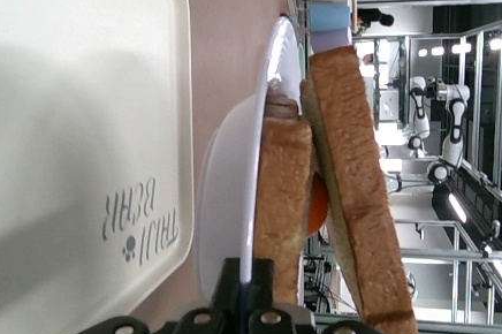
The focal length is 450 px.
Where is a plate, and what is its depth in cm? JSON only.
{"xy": [227, 189], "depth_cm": 16.0}
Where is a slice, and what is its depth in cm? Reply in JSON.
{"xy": [336, 108], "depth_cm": 16.6}
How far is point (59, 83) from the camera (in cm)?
25.6
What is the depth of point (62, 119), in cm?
26.0
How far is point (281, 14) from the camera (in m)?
1.049
